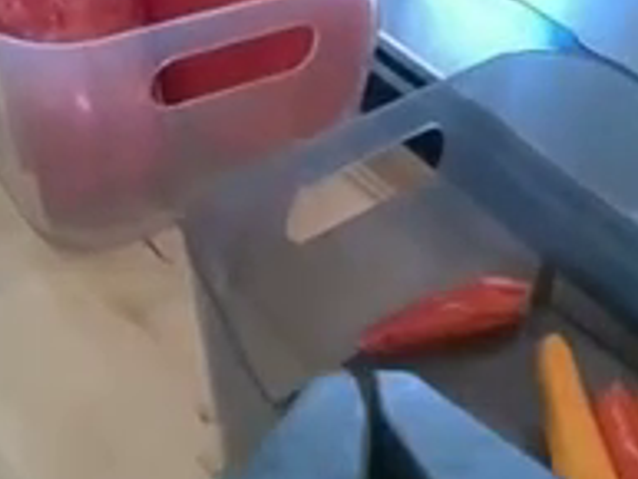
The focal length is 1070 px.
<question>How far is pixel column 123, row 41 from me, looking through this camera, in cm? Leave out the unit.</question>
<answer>30.0</answer>
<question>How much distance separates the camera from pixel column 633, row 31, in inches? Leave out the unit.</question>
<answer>89.1</answer>
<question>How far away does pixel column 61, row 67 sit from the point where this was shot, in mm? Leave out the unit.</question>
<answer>298</answer>
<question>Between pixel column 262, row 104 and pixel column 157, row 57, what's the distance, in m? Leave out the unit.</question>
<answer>0.048</answer>
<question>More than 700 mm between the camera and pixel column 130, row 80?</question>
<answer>Nope</answer>
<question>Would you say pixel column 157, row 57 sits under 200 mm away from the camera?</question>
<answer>Nope</answer>
